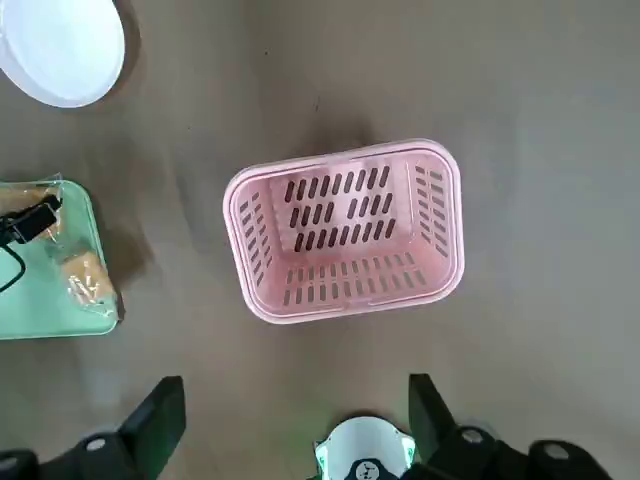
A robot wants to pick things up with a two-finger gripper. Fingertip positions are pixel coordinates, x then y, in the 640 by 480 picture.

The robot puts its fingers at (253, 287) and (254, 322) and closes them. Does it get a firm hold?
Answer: No

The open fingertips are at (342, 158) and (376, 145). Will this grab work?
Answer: No

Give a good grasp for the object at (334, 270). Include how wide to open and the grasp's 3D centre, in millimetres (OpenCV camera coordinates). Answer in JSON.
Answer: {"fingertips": [[332, 142], [336, 171]], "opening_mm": 35, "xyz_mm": [16, -100, 458]}

